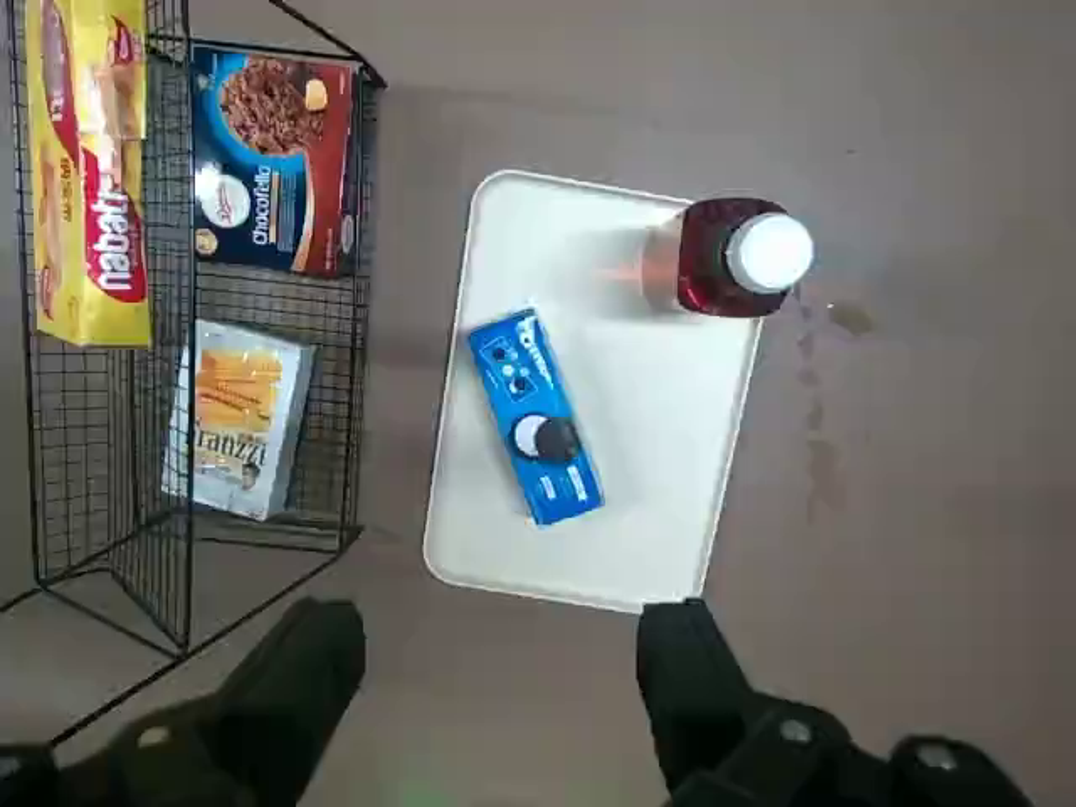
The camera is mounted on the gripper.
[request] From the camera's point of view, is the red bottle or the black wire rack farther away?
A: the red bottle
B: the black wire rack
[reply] B
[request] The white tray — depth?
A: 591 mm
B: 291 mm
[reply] A
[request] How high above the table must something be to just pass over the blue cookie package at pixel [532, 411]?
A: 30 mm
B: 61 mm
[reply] B
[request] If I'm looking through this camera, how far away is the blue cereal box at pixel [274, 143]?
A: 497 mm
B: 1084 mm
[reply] A
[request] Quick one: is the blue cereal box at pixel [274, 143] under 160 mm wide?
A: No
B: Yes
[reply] B
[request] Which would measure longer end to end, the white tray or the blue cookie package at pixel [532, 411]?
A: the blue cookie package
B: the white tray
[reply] B
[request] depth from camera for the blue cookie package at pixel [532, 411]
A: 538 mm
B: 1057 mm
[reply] A
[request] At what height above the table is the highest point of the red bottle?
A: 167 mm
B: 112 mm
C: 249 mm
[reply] C
